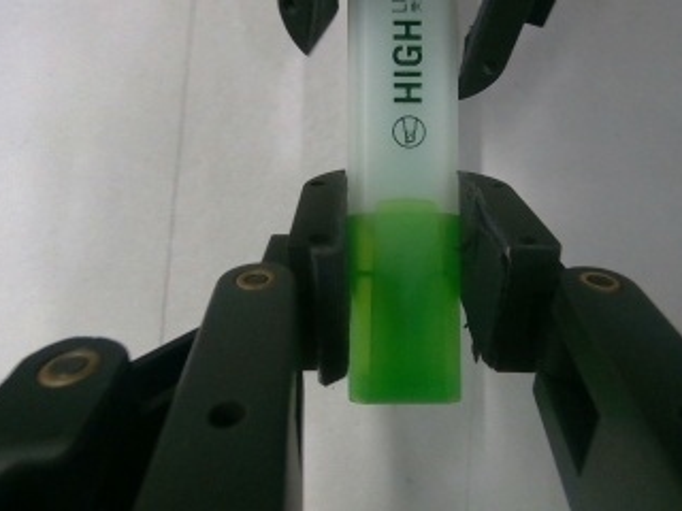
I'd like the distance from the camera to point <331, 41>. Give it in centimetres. Around 14.0 cm.
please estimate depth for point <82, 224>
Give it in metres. Around 0.152 m.
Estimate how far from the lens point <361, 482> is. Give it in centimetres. Around 13.1 cm.
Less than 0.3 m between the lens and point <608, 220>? Yes.
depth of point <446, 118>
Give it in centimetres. Around 8.9 cm.
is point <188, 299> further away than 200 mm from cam No.
